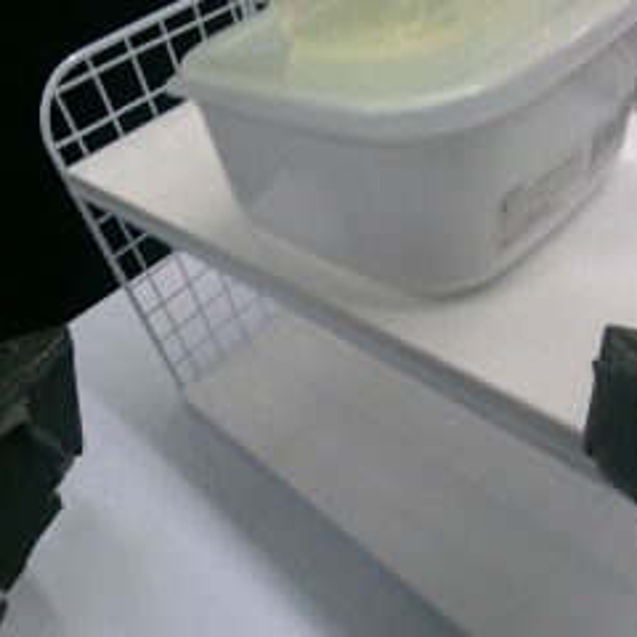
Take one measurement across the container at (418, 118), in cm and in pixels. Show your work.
Actual size ≈ 12.8 cm
Opposite edges: (216, 147), (619, 147)
Apparent size = 619 − 216 = 403 px
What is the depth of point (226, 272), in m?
0.230
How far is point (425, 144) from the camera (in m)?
0.131
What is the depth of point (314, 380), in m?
0.411
